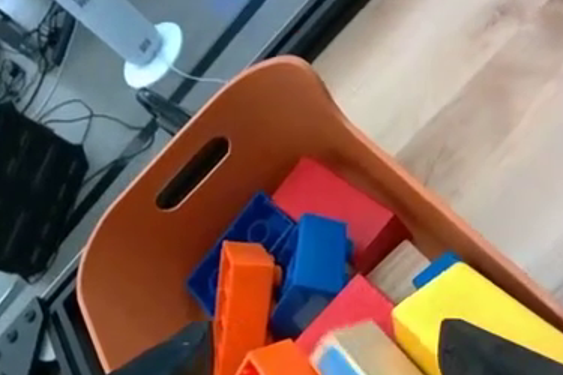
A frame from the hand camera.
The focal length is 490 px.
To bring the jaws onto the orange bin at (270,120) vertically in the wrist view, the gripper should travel 3.9 cm up.
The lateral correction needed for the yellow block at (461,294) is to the right.
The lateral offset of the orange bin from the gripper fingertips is 1.5 cm to the left.
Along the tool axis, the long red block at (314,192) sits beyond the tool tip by 13.1 cm.
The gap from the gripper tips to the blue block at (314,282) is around 7.8 cm.
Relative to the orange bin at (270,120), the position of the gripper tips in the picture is lower.
